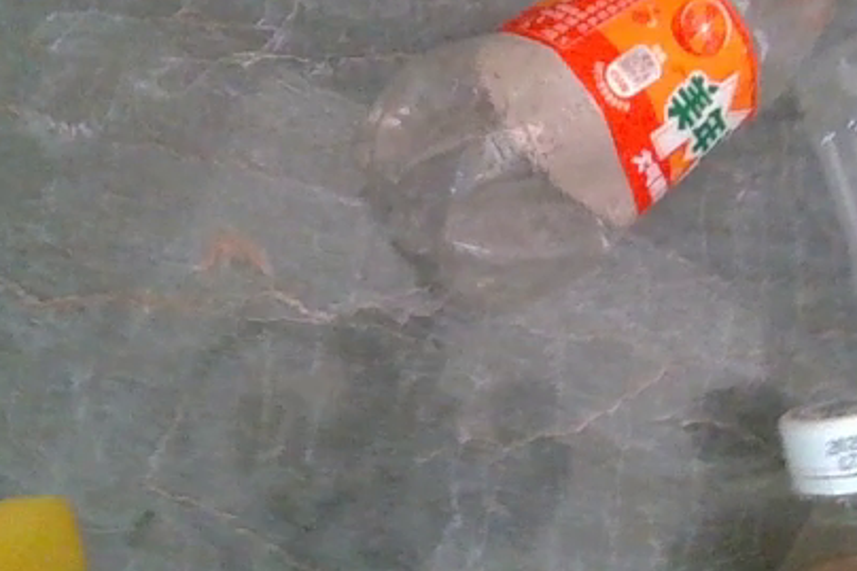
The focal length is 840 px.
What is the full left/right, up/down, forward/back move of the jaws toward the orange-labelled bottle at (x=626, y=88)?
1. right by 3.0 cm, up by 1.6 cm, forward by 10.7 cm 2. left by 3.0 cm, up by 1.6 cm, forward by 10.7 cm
1

